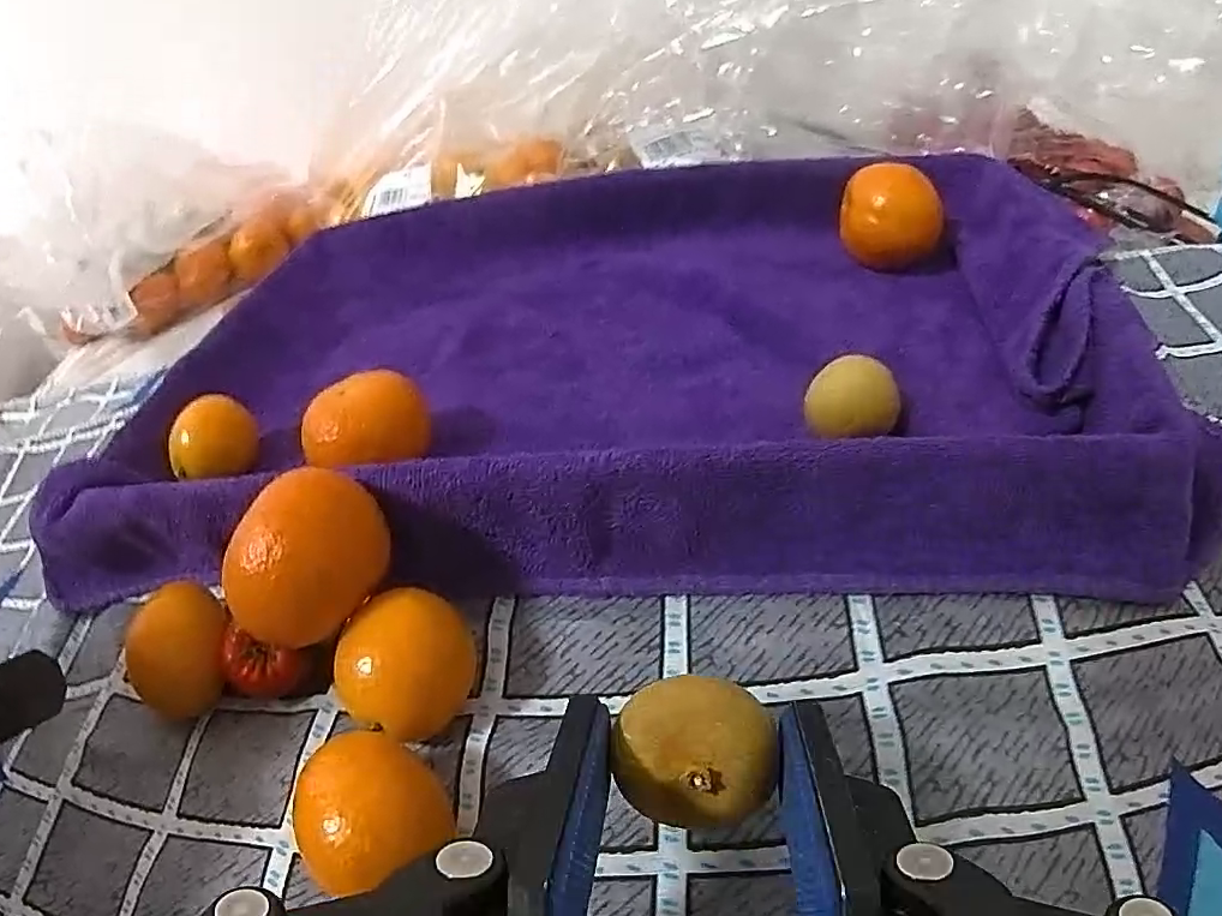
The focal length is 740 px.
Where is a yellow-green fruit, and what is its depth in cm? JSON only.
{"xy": [694, 752], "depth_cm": 10.8}
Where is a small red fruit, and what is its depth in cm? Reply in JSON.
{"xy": [264, 662], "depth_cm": 15.4}
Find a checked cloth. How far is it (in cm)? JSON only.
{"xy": [1042, 677], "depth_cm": 14.3}
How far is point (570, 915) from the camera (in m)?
0.08
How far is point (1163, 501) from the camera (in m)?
0.14
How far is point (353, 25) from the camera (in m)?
0.37
